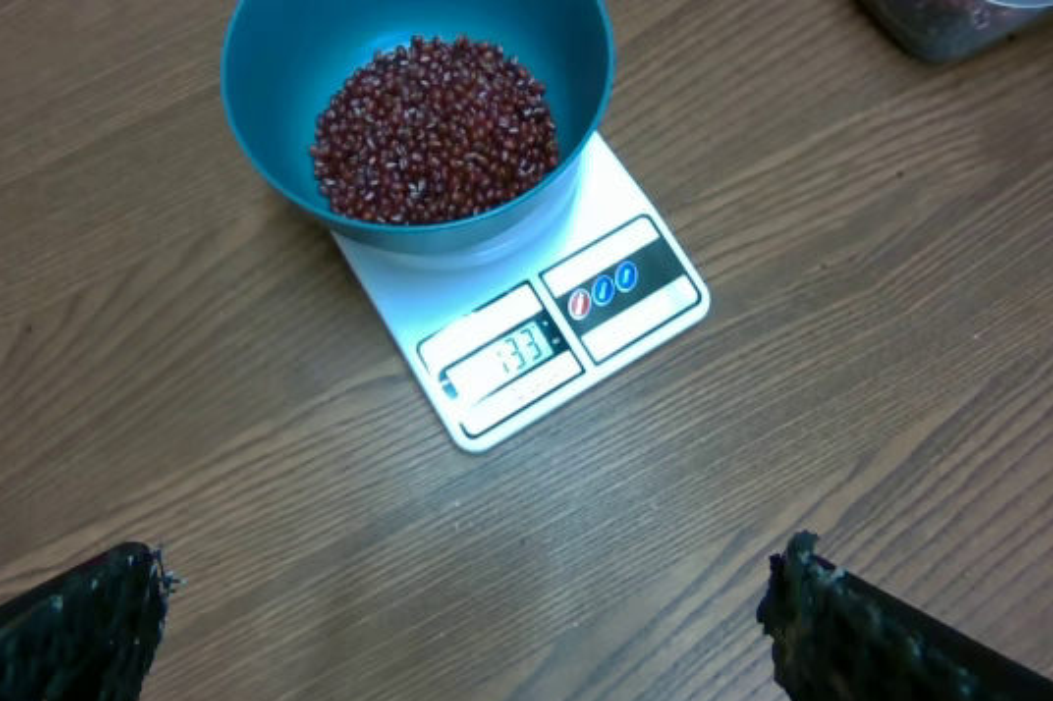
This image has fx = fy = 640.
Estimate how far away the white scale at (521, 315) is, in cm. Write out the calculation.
Real size ≈ 15.1 cm
Opposite edges: (401, 349), (649, 204)
Size in the image = sqrt((649 - 401)^2 + (349 - 204)^2) = 287 px
Distance = focal length * real size / size in the image = 640 * 15.1 / 287 = 33.7 cm
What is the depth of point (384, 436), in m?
0.331
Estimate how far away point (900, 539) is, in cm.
31.0
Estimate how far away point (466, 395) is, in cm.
31.7
